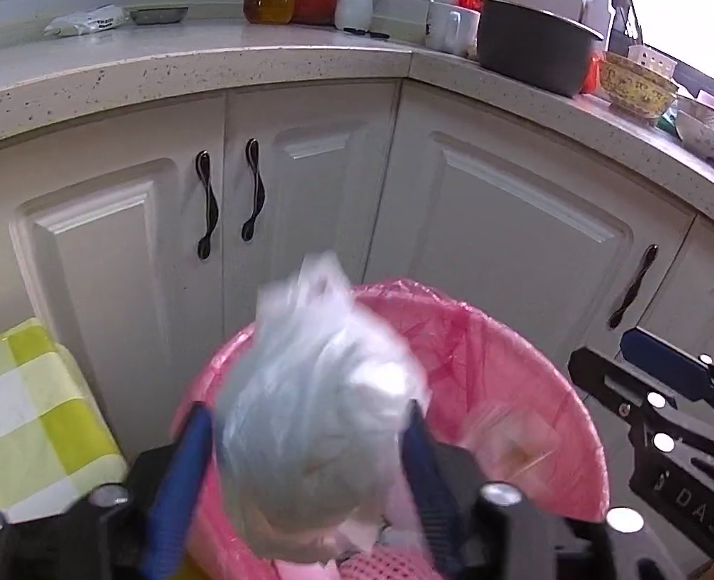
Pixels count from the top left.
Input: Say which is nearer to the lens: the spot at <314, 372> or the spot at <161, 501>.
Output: The spot at <161, 501>.
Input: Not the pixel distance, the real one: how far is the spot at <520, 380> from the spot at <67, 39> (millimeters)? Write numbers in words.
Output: Seven hundred forty-one millimetres.
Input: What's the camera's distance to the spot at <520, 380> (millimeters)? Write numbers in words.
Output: Two hundred eighty-four millimetres.
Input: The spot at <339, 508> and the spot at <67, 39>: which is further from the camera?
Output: The spot at <67, 39>.
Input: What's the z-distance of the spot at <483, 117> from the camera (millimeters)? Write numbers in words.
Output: Five hundred forty millimetres.
